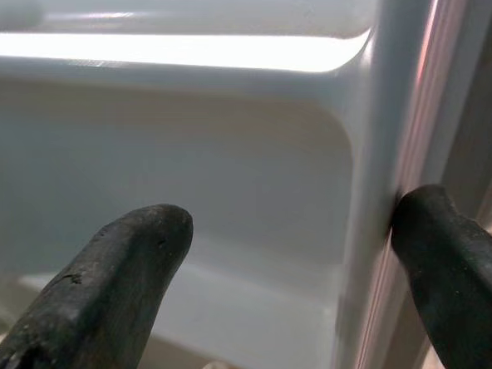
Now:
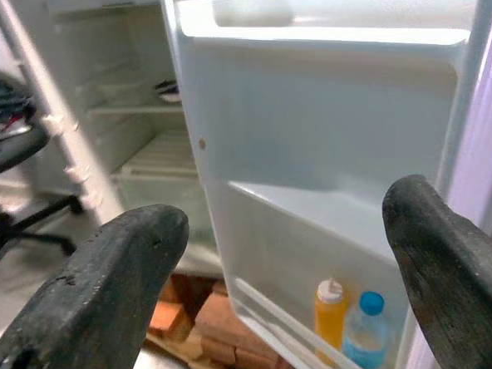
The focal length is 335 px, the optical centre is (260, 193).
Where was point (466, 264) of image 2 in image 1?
on the gripper
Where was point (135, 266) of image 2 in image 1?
on the gripper
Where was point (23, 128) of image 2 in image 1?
out of view
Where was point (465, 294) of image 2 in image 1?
on the gripper
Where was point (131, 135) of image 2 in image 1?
out of view
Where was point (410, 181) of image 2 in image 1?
on the gripper
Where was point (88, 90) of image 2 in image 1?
out of view
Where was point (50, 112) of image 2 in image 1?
out of view
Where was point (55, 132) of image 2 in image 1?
out of view
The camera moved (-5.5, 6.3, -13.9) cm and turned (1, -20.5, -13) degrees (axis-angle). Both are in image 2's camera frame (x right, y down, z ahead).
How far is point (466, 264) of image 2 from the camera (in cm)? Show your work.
In image 1: it moves with the camera, so can't triangulate
Estimated depth ≈ 6.3 cm
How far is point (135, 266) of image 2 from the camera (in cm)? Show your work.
In image 1: it moves with the camera, so can't triangulate
Estimated depth ≈ 7.1 cm
